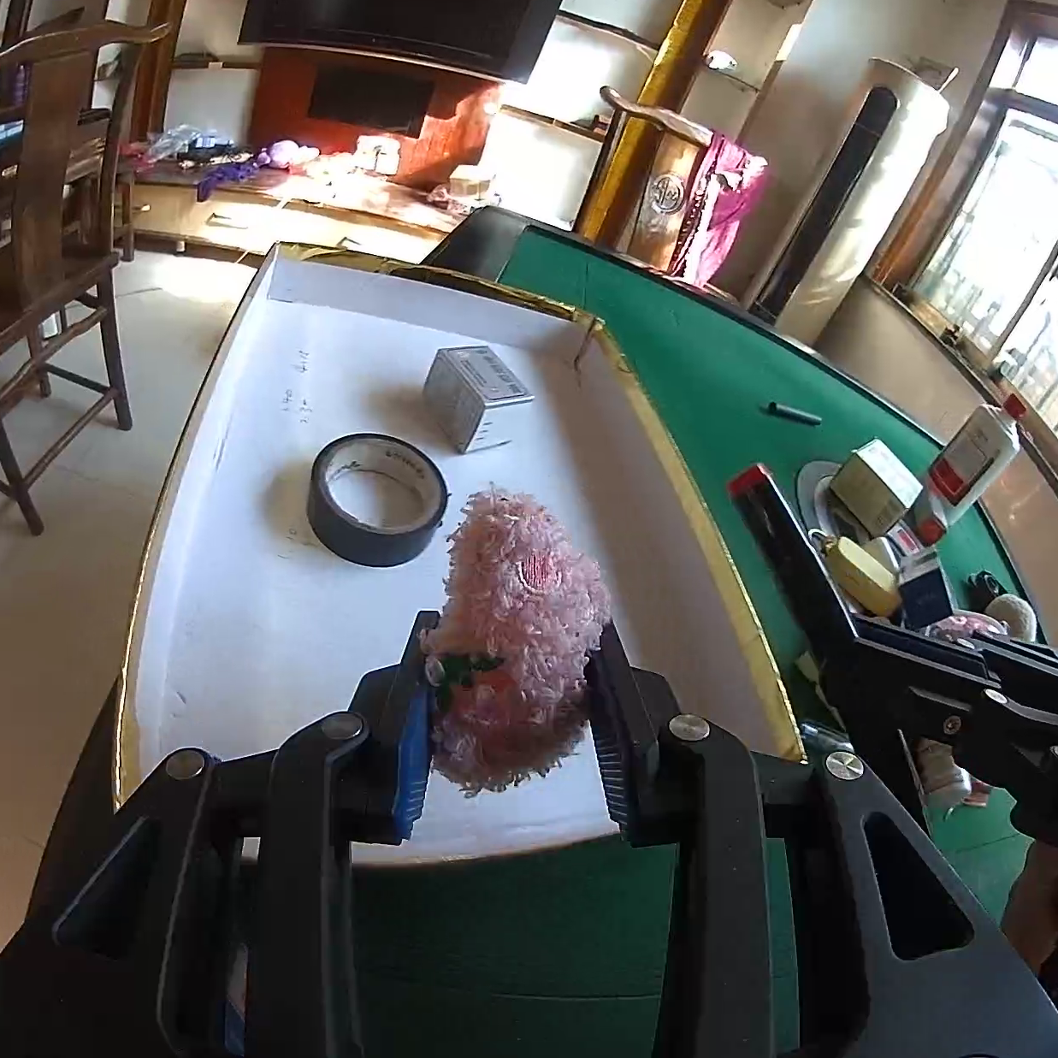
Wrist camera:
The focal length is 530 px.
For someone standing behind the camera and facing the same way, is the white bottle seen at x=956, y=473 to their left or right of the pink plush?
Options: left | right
right
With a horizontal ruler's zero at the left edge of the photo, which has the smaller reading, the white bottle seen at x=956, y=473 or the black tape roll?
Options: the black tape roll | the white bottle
the black tape roll
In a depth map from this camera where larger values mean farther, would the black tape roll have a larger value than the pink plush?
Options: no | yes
yes
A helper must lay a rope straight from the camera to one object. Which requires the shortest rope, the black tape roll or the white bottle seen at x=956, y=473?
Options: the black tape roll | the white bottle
the black tape roll
